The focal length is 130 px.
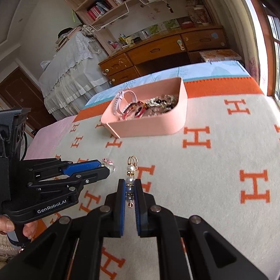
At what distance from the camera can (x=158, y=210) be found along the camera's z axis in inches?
2.97

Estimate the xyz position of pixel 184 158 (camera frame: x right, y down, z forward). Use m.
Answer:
(0.066, 0.027, 0.187)

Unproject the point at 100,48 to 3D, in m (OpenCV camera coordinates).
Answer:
(-0.428, -1.066, 1.196)

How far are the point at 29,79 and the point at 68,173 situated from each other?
3.722m

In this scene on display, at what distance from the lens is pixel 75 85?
1.315 metres

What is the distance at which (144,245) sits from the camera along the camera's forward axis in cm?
12.7

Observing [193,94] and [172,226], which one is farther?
[193,94]

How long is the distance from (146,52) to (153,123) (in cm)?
98.8

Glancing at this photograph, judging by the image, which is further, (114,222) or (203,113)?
(203,113)

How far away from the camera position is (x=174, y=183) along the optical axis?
170 mm

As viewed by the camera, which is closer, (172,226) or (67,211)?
(172,226)

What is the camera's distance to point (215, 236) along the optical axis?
4.8cm

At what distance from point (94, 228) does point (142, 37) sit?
4.224 feet

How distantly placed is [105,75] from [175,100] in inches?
51.43

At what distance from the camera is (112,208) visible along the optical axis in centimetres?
7.7

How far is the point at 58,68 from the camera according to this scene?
1359 millimetres

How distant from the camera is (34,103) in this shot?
2412 millimetres

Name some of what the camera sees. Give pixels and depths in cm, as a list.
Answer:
- pearl pin [131, 181]: 11.9 cm
- wooden desk [162, 52]: 86.9 cm
